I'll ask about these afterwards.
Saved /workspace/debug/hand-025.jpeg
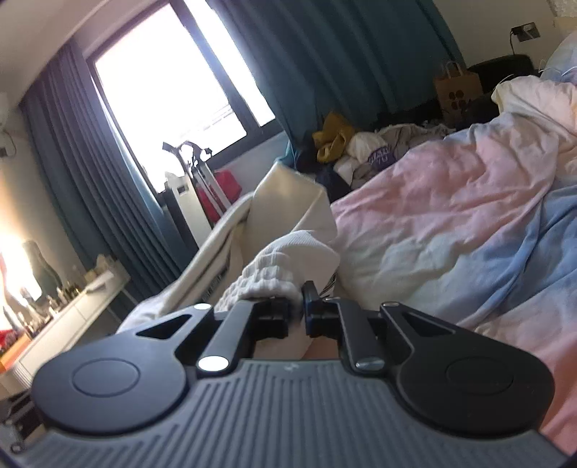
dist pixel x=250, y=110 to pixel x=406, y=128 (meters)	1.02
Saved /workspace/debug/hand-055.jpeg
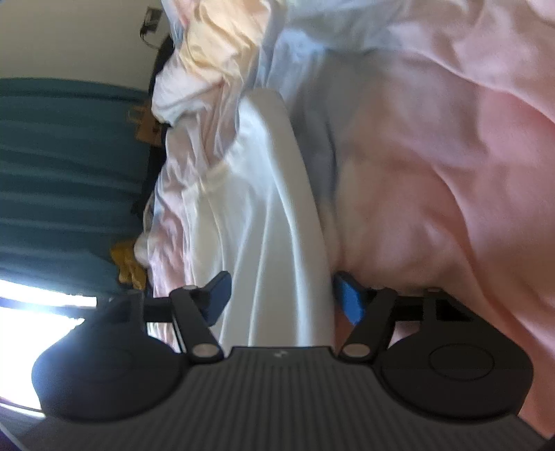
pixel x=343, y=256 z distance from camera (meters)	0.15
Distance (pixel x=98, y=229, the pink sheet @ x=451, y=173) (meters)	1.66
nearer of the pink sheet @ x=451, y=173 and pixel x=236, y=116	pink sheet @ x=451, y=173
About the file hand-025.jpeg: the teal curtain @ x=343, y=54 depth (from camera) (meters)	1.35
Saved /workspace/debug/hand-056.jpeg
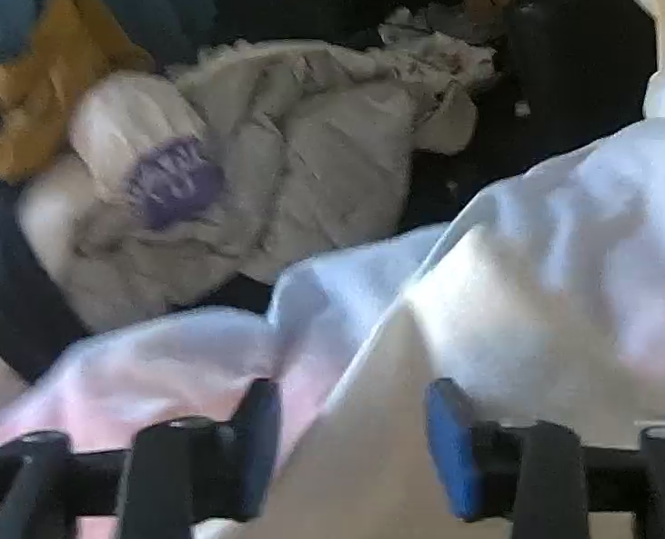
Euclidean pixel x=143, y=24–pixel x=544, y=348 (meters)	1.11
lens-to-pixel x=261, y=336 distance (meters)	0.26
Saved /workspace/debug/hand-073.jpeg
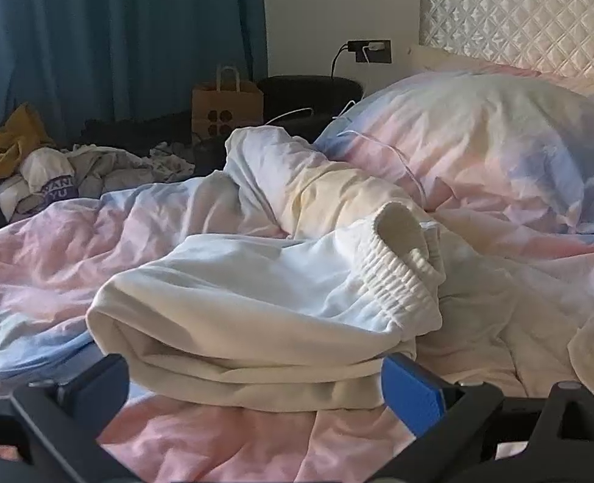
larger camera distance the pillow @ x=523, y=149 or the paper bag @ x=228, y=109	paper bag
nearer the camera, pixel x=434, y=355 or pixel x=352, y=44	pixel x=434, y=355
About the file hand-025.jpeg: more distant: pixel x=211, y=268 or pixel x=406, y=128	pixel x=406, y=128
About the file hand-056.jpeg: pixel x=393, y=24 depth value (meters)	1.13
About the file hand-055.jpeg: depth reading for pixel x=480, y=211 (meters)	0.09
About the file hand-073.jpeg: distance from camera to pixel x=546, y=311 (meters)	0.41
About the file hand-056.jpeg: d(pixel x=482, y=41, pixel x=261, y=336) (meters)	0.93
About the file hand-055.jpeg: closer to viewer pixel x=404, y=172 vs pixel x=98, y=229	pixel x=404, y=172
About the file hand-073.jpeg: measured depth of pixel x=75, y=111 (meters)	1.58
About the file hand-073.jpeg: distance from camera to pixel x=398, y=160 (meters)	0.75
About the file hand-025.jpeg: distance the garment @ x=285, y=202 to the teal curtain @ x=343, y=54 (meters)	1.44
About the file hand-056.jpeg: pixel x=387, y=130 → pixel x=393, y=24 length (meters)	0.41
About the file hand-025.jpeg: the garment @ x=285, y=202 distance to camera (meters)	0.35
